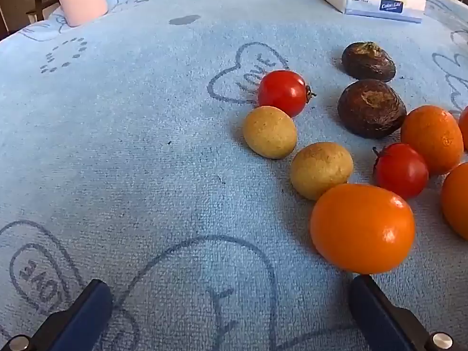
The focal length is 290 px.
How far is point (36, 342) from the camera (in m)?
0.064
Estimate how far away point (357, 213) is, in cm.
9.5
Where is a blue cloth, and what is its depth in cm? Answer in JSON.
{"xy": [79, 155], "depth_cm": 15.6}
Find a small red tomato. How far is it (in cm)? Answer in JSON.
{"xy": [399, 172], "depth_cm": 11.8}
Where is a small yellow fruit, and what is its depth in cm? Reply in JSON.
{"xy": [270, 133], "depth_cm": 13.4}
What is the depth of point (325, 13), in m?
0.263
